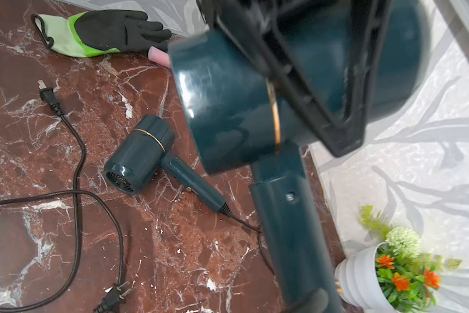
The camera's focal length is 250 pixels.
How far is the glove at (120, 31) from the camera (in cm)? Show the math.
True size ≈ 23.3 cm
Edges: (41, 36), (165, 29)
Size in pixels = √((165 - 41)² + (36 - 29)²) = 124 px
Distance = focal length × true size / size in pixels = 250 × 23.3 / 124 = 47.0 cm
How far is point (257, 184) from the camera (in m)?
0.135
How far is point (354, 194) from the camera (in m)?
0.631
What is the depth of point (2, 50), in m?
0.397
